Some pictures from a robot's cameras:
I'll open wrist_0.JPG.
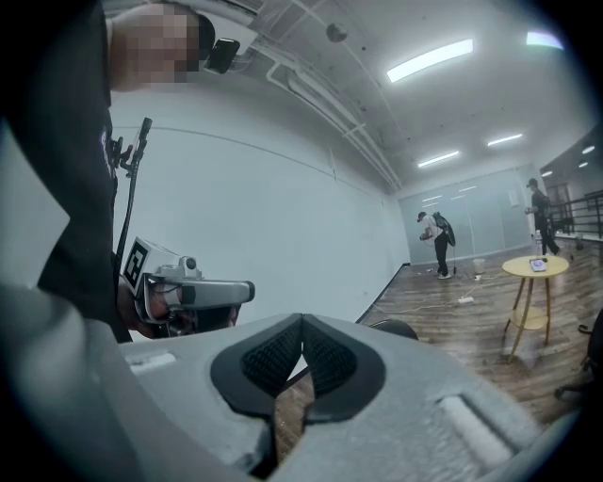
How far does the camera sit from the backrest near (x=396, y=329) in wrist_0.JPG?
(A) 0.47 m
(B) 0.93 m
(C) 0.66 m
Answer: A
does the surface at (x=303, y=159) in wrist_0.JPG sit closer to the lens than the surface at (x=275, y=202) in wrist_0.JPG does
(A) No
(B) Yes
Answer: A
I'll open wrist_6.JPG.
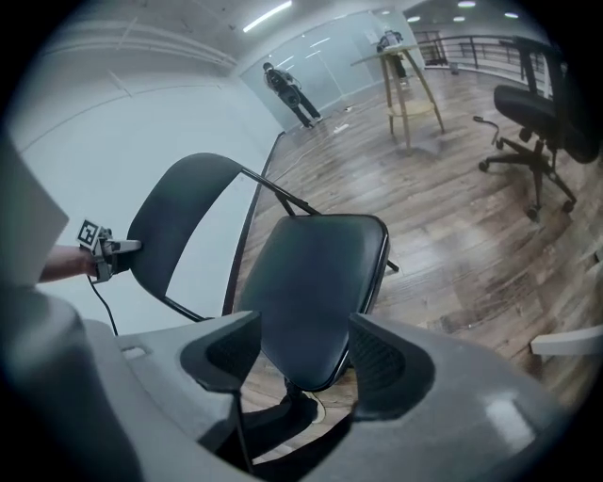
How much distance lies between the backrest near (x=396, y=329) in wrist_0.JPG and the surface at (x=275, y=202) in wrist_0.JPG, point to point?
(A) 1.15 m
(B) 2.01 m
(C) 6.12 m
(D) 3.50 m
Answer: A
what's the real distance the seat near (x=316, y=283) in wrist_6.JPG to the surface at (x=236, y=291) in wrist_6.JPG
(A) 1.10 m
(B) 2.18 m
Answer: A
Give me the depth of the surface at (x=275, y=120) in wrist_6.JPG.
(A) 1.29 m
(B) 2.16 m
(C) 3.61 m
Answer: C
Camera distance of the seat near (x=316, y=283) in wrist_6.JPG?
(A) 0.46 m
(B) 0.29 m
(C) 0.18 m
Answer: B
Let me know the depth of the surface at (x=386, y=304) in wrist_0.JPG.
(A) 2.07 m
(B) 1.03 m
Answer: A
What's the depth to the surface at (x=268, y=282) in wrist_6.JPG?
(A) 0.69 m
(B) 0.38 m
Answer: B
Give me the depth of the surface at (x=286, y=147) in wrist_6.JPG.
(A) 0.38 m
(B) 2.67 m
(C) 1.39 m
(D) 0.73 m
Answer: B
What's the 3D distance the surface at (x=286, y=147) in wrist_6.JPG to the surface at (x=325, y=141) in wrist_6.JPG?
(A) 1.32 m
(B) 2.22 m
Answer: A
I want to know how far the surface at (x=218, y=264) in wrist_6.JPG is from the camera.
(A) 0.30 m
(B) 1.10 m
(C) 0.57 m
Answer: B
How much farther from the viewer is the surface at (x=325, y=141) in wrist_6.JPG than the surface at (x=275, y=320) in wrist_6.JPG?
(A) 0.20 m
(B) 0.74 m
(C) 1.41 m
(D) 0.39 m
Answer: C
